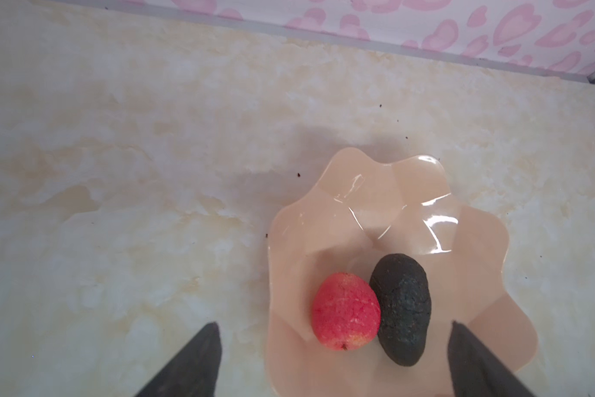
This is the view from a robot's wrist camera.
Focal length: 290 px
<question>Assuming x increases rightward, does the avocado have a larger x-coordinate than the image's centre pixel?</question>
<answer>yes</answer>
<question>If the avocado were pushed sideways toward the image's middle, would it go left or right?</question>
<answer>left</answer>
